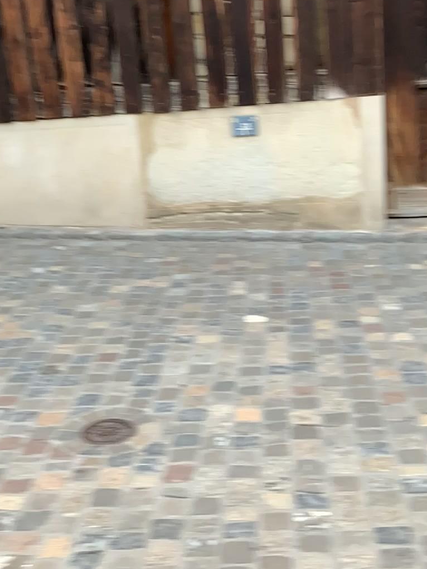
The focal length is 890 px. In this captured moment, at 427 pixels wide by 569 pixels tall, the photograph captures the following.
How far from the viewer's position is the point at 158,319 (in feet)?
13.3

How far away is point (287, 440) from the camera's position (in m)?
2.89

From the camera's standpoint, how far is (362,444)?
2819 millimetres

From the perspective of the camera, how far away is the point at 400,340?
3.63 m

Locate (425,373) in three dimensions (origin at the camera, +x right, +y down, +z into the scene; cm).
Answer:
(77, 33, 330)

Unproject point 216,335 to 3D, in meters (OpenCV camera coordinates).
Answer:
(0.01, 0.22, 3.82)

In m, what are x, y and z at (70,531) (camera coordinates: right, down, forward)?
(-0.40, 0.69, 2.47)

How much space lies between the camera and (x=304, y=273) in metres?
4.59

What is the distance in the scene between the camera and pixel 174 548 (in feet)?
7.75

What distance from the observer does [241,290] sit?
4.39 meters

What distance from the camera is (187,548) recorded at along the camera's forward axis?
236cm

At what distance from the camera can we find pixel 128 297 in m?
4.35
